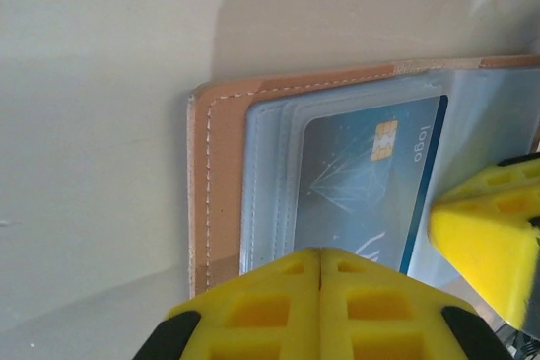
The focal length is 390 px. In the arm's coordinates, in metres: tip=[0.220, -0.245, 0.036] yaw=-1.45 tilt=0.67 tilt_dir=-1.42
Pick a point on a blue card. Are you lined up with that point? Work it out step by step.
Blue card: pixel (364, 174)
Going straight down, the gripper lands at: (299, 247)
Error right in the image ≈ 0.023 m
Error up in the image ≈ 0.013 m
Image right, in the arm's axes = (cos(yaw), sin(yaw)) = (cos(-1.45), sin(-1.45)) = (0.121, -0.993)
Image up, in the arm's axes = (-sin(yaw), cos(yaw)) = (0.993, 0.121)
Move = error right * image right + error up * image up = 0.023 * (0.121, -0.993) + 0.013 * (0.993, 0.121) = (0.016, -0.021) m
Goal = tip + move = (0.220, -0.245) + (0.016, -0.021) = (0.236, -0.266) m
Length of the move = sqrt(0.016^2 + (-0.021)^2) = 0.026 m
Lined up (within 0.02 m)? 0.026 >= 0.02, so no
